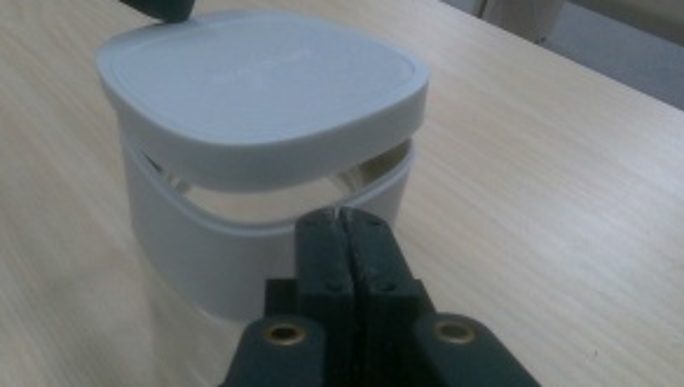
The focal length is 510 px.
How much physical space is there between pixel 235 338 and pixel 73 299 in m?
0.072

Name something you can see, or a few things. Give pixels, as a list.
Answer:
- container wall [197, 242]
- lid [263, 80]

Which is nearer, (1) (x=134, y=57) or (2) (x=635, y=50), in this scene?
(1) (x=134, y=57)

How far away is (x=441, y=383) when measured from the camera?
0.061m

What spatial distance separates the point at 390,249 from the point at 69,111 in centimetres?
27.8

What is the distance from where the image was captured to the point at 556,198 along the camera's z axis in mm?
313

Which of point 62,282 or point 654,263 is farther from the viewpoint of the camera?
point 654,263

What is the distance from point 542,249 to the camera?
0.906 ft

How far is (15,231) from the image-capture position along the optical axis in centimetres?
22.4

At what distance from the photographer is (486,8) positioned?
171.7cm

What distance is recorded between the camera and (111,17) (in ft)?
1.305

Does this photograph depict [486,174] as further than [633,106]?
No

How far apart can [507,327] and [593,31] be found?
238.7 centimetres

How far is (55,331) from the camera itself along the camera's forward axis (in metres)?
0.190

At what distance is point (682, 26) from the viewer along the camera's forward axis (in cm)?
143.6

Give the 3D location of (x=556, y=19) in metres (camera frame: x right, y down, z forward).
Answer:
(0.851, -0.693, 2.169)

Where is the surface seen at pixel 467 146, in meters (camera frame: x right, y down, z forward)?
(0.079, -0.030, 0.339)

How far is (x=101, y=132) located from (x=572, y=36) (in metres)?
2.294
